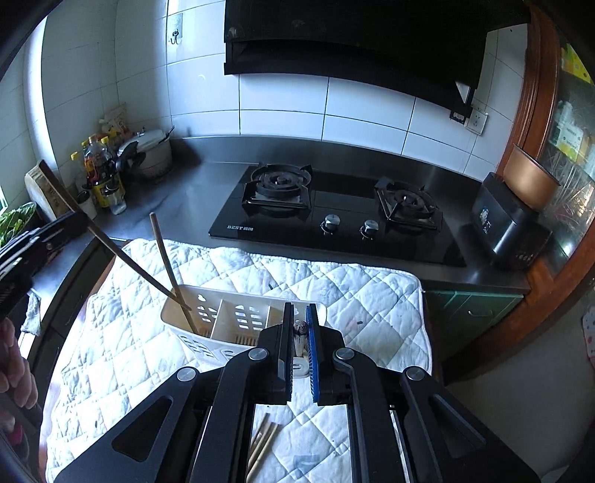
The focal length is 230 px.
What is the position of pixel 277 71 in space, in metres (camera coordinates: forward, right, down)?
(0.582, -0.061, -0.605)

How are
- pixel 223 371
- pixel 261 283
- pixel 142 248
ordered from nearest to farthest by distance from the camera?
pixel 223 371, pixel 261 283, pixel 142 248

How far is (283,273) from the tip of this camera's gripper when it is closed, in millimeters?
342

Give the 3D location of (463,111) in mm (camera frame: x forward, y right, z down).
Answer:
(552, 617, -523)

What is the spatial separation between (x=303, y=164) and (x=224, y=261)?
0.573 metres

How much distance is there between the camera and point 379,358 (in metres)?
0.353

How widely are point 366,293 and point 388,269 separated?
0.102 m

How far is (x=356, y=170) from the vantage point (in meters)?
0.863

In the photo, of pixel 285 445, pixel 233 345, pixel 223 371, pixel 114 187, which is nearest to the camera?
pixel 223 371

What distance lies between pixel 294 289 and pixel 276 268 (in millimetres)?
66

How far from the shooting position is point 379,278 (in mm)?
478

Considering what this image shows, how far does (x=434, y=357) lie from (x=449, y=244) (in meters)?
0.413

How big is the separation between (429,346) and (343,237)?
1.161 feet

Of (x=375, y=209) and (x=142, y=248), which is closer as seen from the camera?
(x=142, y=248)

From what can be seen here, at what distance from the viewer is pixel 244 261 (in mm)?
484

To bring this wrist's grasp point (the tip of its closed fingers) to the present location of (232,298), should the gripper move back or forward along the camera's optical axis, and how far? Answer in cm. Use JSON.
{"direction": "forward", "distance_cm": 14.3}

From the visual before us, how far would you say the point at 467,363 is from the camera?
81.7 centimetres

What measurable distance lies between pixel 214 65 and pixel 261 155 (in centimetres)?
44.2

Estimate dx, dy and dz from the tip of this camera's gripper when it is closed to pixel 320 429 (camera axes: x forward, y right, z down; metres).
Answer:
(0.138, 0.035, 0.228)

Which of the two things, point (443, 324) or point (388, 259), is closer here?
point (388, 259)

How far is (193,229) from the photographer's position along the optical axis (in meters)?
0.590

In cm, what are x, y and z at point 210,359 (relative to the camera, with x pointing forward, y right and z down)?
(30.1, -12.9, 16.1)

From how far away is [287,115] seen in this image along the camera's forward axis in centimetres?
75.8

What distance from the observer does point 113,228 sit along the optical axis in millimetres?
577

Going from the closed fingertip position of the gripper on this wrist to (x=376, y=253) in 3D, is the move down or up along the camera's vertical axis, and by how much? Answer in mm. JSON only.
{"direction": "up", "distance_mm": 36}

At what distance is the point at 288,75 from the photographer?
2.109ft

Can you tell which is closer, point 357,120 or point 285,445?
point 285,445
